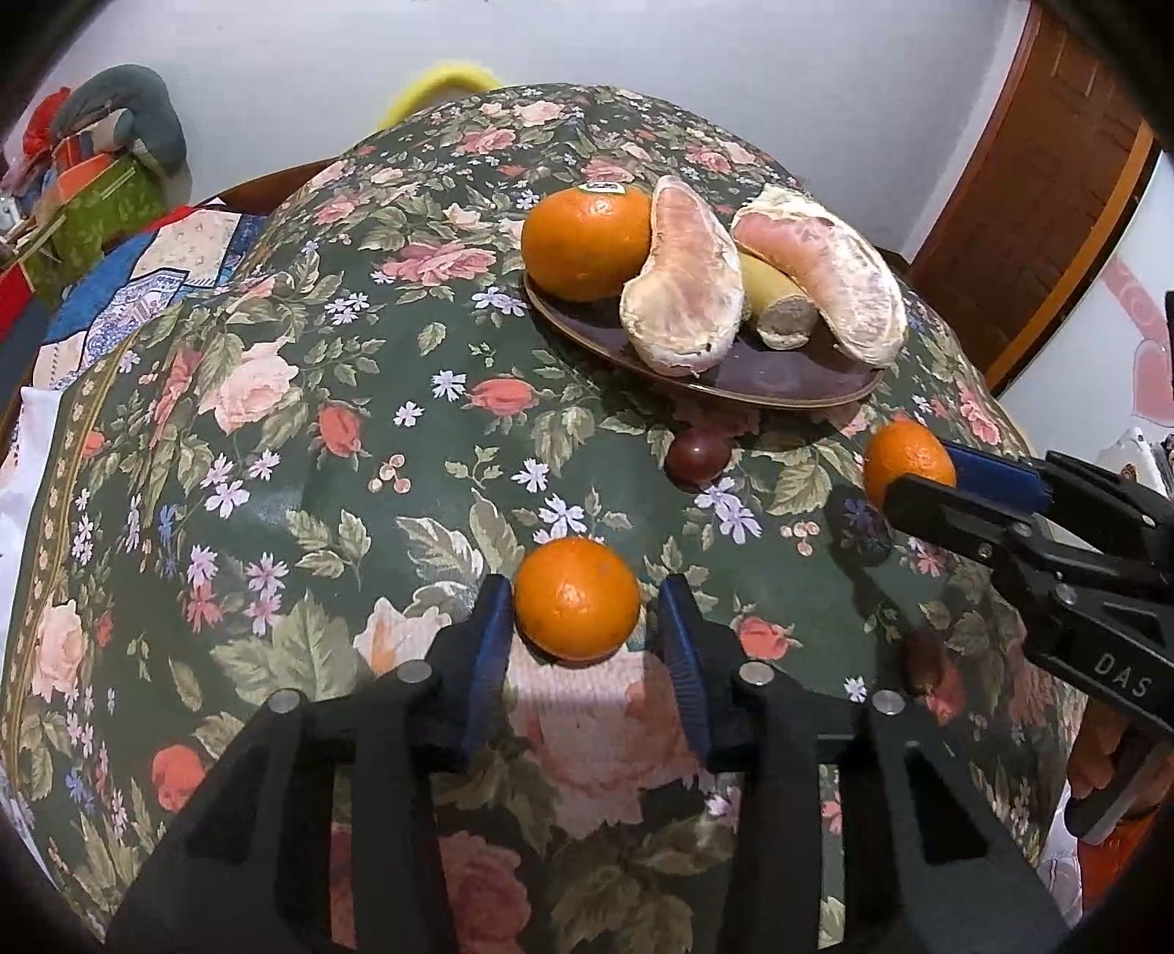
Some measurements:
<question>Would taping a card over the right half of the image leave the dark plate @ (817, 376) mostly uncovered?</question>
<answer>no</answer>
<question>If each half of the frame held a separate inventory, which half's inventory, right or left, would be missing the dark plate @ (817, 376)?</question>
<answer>left</answer>
